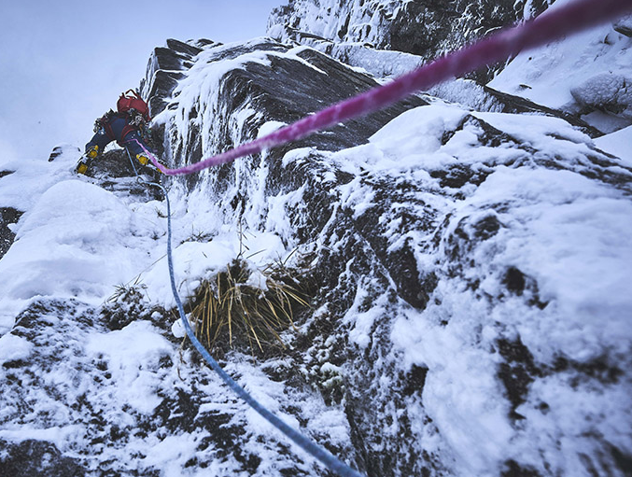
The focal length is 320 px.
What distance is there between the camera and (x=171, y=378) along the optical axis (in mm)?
1168

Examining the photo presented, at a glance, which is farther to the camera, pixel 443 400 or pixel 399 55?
pixel 399 55

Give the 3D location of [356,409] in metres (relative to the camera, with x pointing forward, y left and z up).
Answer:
(1.10, -0.14, -0.61)

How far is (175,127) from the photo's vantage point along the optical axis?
15.9ft

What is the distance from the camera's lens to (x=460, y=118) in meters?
1.56

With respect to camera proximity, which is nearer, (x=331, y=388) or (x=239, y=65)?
(x=331, y=388)

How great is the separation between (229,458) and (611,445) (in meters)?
0.92

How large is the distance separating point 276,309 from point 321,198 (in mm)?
600

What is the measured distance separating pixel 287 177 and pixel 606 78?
4.41 m

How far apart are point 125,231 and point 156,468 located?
78.7 inches

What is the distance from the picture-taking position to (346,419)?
1094 mm

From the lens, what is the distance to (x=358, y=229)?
137 cm

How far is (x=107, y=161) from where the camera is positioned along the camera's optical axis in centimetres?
503

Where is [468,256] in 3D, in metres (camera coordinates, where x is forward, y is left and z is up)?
(0.96, -0.43, -0.06)

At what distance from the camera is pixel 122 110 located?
509 cm

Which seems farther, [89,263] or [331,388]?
[89,263]

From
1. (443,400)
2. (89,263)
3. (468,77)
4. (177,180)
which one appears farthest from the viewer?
(468,77)

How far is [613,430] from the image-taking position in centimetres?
59

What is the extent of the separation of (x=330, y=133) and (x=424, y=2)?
954cm

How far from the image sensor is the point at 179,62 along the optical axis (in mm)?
7901

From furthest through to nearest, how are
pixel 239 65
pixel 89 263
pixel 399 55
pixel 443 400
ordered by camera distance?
pixel 399 55, pixel 239 65, pixel 89 263, pixel 443 400

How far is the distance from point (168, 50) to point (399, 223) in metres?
9.09

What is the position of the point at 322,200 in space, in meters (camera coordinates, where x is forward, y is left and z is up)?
(1.63, -0.02, 0.18)
